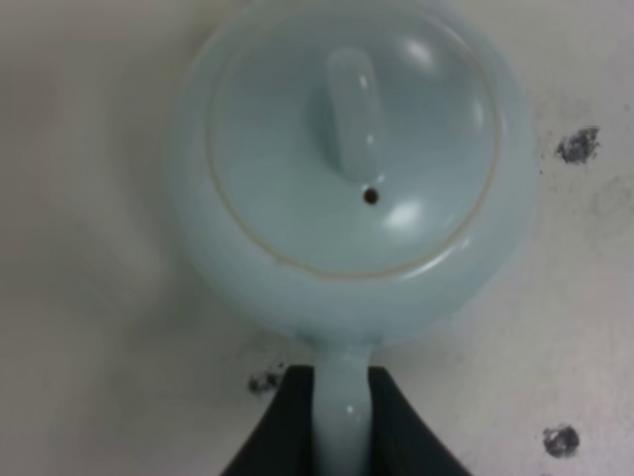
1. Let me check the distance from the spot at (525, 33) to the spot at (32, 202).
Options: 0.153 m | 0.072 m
0.153 m
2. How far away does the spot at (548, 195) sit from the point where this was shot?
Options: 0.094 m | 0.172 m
0.172 m
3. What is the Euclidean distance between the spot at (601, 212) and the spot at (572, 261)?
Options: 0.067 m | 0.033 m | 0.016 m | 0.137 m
0.016 m
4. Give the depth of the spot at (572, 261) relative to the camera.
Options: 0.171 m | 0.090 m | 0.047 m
0.171 m
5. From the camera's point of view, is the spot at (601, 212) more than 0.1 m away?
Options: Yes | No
Yes
